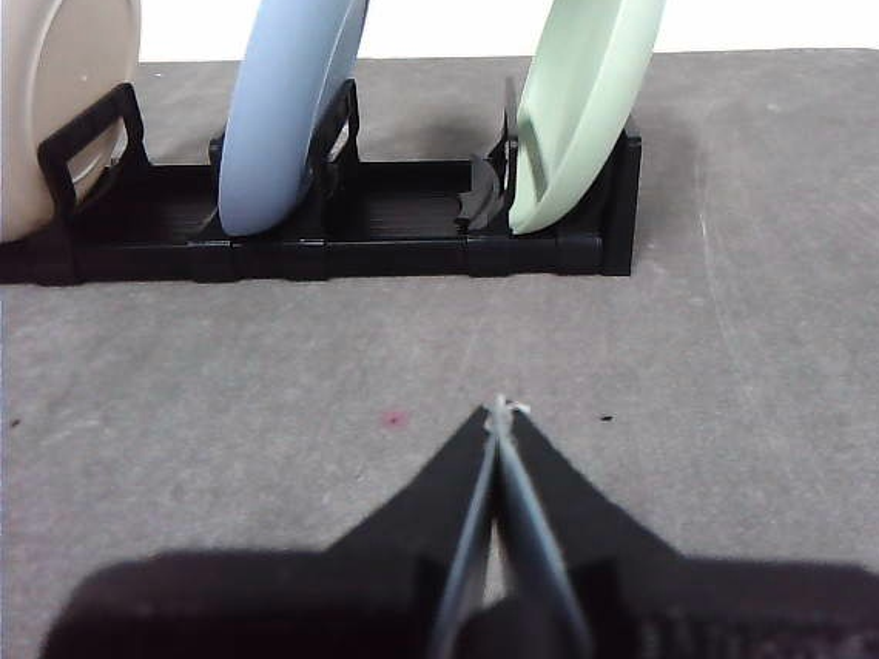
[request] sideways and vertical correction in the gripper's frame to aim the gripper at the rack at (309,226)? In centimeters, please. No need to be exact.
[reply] It's 10 cm to the left and 3 cm down.
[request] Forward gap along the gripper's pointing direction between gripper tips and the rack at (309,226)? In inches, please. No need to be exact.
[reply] 10 in forward.
